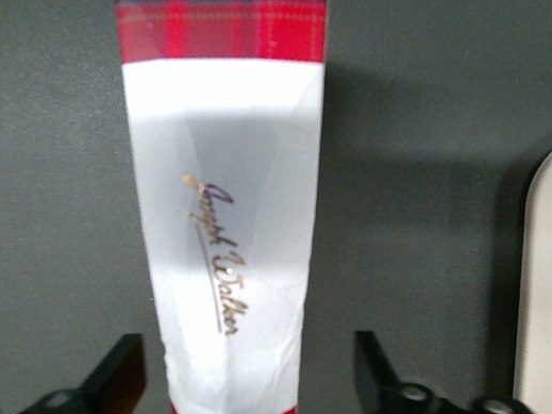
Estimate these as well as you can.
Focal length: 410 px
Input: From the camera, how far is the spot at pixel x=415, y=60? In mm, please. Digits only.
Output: 175
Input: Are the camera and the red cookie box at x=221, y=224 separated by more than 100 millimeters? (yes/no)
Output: no
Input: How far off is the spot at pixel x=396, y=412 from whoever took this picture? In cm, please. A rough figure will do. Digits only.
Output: 10
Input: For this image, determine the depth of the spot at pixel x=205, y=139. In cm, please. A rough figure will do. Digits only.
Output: 8
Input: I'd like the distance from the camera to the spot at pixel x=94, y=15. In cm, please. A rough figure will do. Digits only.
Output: 18
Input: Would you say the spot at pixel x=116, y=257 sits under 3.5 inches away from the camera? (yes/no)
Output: no
